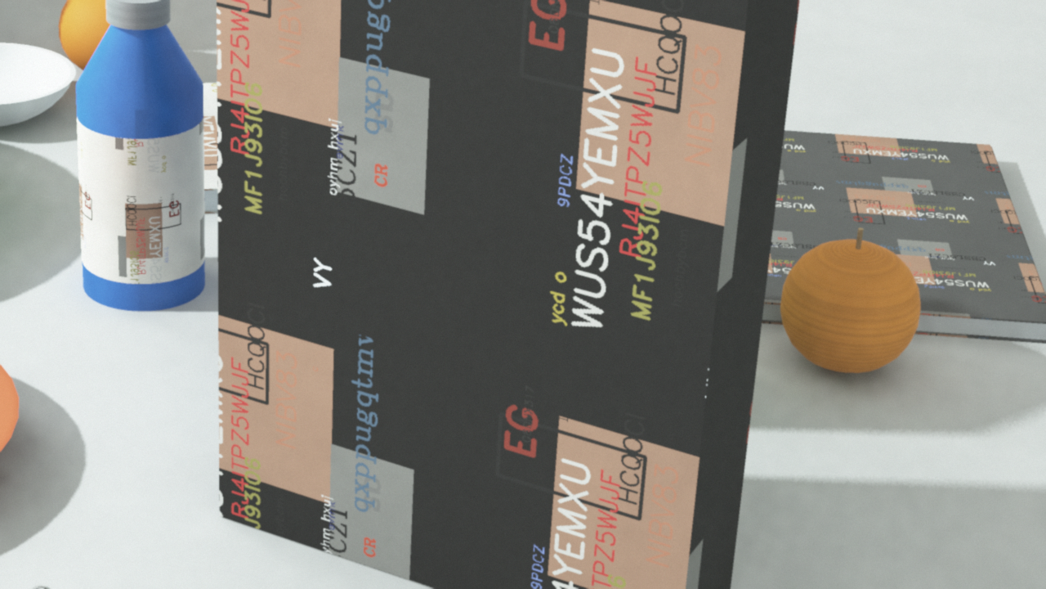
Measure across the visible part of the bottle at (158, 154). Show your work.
True span ≈ 5.9 cm
Edge pixels: (79, 156), (204, 154)
Span in pixels = √((204 - 79)² + (156 - 154)²) = 125 px
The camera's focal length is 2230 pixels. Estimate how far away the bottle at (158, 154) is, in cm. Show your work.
Distance from the camera = focal length · true span / span in pixels = 2230 · 5.9 / 125 = 105.3 cm
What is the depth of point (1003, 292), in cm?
113.6
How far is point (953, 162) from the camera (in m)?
1.286
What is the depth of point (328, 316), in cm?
86.2
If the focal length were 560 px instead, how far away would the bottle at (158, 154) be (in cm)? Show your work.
Distance from the camera = focal length · true span / span in pixels = 560 · 5.9 / 125 = 26.4 cm
